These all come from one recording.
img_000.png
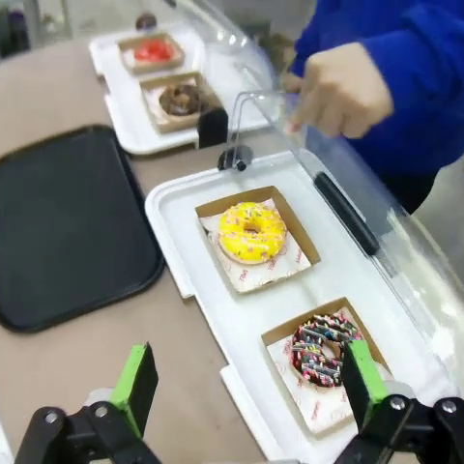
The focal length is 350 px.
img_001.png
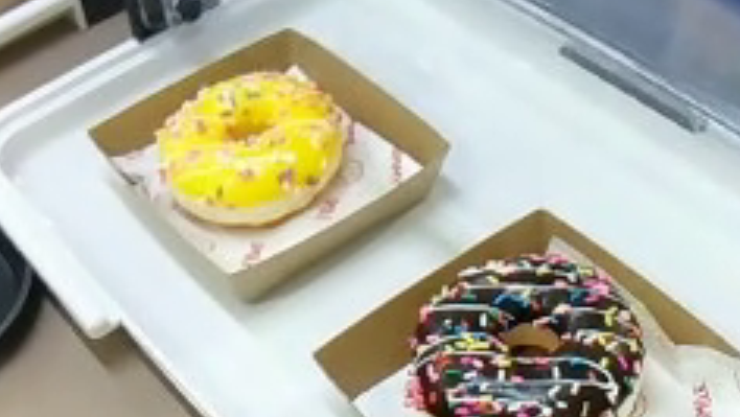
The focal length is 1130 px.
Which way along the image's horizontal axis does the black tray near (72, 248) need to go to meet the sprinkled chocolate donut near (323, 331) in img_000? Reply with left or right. right
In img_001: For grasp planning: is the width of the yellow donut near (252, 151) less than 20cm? yep
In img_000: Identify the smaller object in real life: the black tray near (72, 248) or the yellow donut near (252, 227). the yellow donut
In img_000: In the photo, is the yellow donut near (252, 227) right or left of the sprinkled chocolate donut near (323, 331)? left
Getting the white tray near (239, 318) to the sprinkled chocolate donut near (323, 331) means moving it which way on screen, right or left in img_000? right
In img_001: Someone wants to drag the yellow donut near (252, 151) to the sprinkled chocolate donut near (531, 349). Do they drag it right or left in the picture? right
